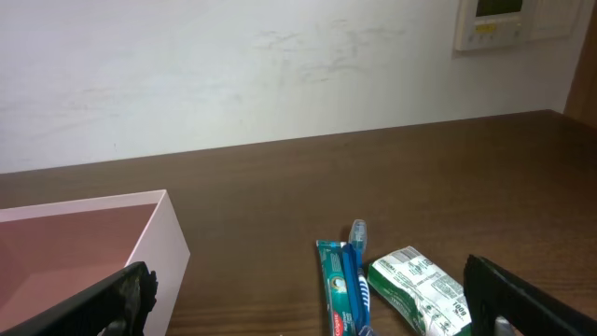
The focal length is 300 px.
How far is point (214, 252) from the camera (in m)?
0.359
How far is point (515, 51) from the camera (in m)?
0.571
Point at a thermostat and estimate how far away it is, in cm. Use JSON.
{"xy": [494, 23], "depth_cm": 53.5}
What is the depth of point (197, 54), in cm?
54.1
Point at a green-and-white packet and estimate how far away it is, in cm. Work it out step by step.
Location: (423, 293)
Opposite edges: (404, 316), (446, 273)
Span in pixels = √((446 - 404)² + (316 - 273)²) = 60 px
Physical span ≈ 5.1 cm
Distance from the camera = focal length × physical span / span in pixels = 300 × 5.1 / 60 = 25.5 cm
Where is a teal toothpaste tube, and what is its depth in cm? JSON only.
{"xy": [328, 247], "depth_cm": 32.9}
